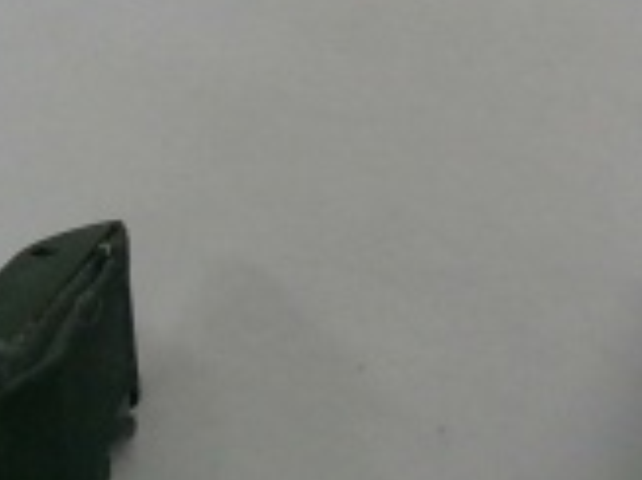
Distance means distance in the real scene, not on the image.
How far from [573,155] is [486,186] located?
14 mm

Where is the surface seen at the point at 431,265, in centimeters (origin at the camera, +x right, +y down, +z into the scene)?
(1.5, 0.3, 11.5)

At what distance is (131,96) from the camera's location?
13.1 centimetres

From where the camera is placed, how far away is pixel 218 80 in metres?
0.13

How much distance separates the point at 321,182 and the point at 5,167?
0.150 ft

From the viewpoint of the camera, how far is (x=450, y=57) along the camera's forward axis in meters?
0.13

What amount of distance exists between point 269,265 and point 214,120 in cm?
2.6

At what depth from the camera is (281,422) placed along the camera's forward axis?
0.349ft

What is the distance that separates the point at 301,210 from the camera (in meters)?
0.12

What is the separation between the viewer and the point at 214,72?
13.3 cm

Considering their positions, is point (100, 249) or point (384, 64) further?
point (384, 64)

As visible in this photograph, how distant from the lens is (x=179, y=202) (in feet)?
0.40

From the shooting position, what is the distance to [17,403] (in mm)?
65

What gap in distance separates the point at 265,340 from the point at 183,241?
0.74 inches

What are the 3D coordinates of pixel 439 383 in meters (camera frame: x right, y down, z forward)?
(0.015, 0.018, 0.108)

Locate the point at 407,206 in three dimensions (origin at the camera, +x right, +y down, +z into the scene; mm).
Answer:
(12, -5, 120)

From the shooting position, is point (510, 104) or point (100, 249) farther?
point (510, 104)

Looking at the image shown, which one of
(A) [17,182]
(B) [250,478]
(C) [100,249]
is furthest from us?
(A) [17,182]

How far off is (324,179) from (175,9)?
0.133 feet

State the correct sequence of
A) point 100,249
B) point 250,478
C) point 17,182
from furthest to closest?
point 17,182 > point 250,478 > point 100,249

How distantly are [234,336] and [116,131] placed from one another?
3.8 cm

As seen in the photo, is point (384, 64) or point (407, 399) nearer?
point (407, 399)

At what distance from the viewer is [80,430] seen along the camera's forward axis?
7.7 centimetres
